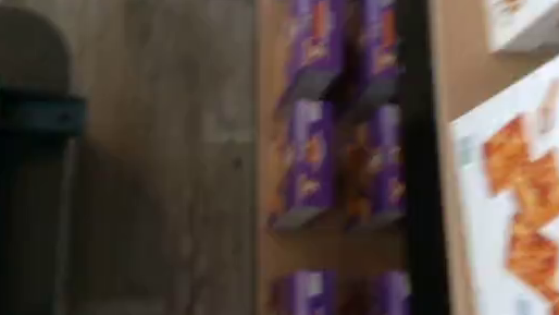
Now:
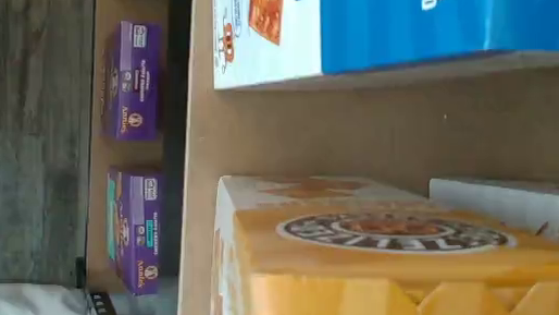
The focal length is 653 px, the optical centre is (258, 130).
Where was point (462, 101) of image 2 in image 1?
out of view
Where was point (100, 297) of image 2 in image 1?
out of view
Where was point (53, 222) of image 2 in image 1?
out of view
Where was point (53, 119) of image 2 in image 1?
out of view
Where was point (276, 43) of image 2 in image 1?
out of view
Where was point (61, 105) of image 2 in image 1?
out of view
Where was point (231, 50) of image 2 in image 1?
out of view
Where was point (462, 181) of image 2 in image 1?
out of view
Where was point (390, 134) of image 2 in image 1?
out of view
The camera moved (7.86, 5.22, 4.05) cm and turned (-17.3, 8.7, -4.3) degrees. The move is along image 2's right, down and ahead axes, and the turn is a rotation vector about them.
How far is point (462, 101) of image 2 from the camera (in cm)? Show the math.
Same point in image 1: out of view, so can't triangulate
Depth: about 37.2 cm
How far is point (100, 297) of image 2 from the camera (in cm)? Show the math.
Same point in image 1: out of view, so can't triangulate
Depth: about 92.5 cm
